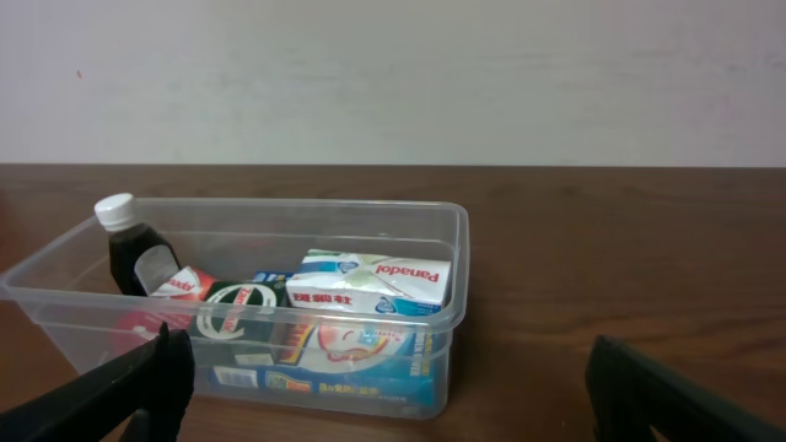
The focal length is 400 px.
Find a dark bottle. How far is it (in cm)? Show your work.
Pixel: (143, 259)
Edge pixels: (110, 197), (156, 288)
Span in the image = sqrt((156 - 110)^2 + (288 - 197)^2) = 102 px
True span: about 8.5 cm
Distance = focal length * true span / span in the image = 400 * 8.5 / 102 = 33.3 cm
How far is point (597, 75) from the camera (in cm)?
50.6
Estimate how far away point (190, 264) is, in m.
0.38
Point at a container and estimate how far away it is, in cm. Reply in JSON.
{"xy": [236, 237], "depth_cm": 36.0}
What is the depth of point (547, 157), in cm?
57.3
